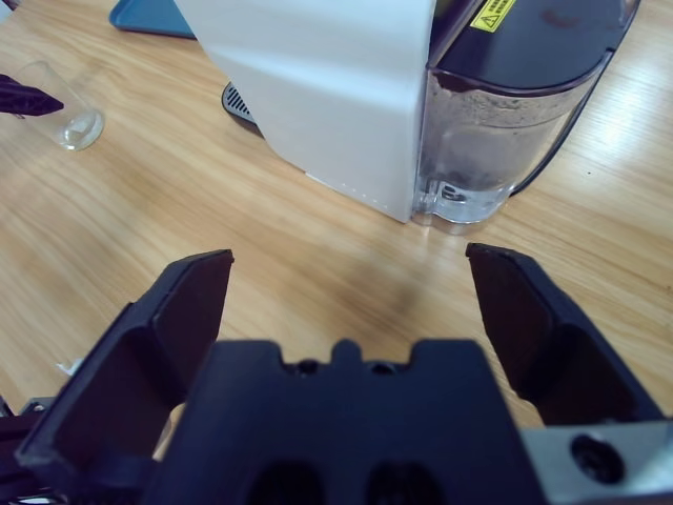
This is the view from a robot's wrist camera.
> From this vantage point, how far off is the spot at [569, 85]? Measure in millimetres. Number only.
135
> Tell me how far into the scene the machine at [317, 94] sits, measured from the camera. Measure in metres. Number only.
0.207
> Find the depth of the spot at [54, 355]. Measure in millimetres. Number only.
326
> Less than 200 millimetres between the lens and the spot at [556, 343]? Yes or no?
yes
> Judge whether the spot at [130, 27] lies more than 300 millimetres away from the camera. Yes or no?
yes
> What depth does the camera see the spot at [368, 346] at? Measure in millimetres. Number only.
278
